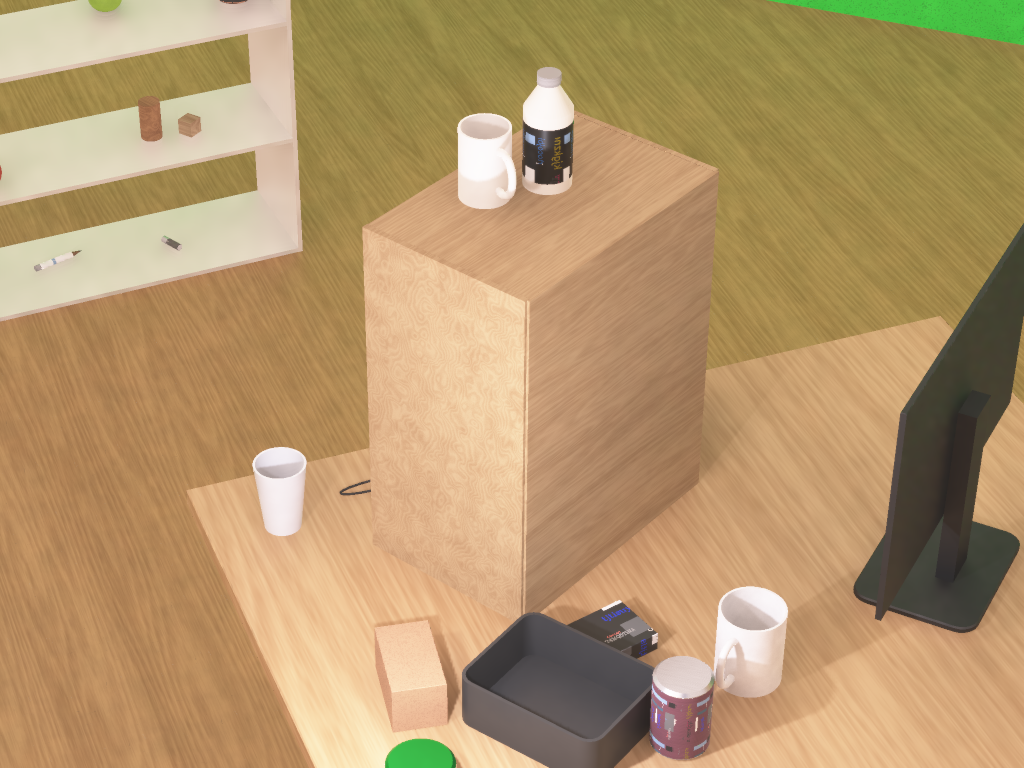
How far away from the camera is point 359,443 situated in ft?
15.226

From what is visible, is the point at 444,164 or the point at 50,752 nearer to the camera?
the point at 50,752

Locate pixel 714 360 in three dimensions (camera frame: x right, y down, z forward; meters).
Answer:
(0.398, -0.046, 4.867)

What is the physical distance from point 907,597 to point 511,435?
59.5cm

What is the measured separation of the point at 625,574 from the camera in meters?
3.279

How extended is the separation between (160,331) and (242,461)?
466 millimetres

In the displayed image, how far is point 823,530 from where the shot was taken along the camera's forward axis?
3356 millimetres

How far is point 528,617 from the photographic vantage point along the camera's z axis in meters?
3.107

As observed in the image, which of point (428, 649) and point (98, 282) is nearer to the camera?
point (428, 649)

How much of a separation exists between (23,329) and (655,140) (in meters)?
1.501

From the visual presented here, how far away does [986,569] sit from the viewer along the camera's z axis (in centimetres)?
327.7

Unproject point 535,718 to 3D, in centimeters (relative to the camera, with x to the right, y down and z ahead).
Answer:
(2.8, 39.9, 295.6)

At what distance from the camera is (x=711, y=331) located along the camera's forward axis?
4948 millimetres

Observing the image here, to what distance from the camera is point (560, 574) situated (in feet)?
10.566

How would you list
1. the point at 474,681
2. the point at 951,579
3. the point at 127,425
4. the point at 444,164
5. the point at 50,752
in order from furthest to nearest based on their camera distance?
1. the point at 444,164
2. the point at 127,425
3. the point at 50,752
4. the point at 951,579
5. the point at 474,681

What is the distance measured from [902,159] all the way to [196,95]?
1564 millimetres

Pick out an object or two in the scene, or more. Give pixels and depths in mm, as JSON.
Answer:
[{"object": "mug", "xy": [750, 641], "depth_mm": 3035}, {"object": "bin", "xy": [558, 695], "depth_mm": 3085}]

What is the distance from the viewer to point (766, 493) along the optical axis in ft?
11.222
